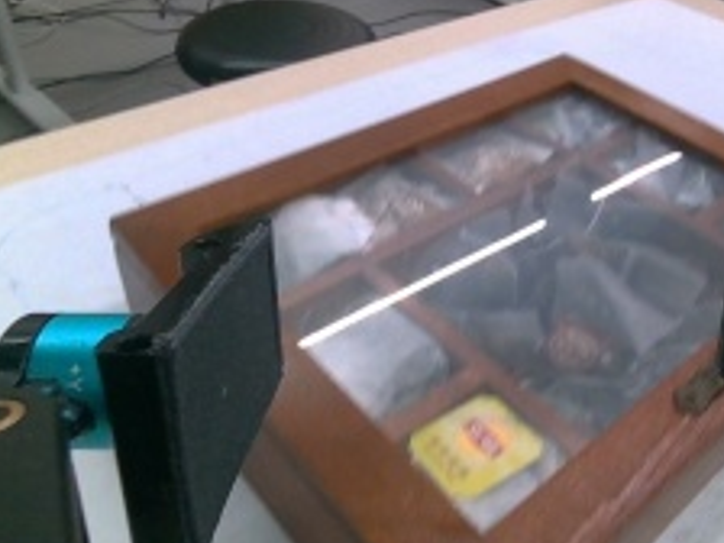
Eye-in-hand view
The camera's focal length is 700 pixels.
range to the box at (x=512, y=357) (inches): 8.9
point (x=386, y=66)-point (x=383, y=221) closer to camera: point (x=383, y=221)
depth at point (x=247, y=392) (inches): 3.8
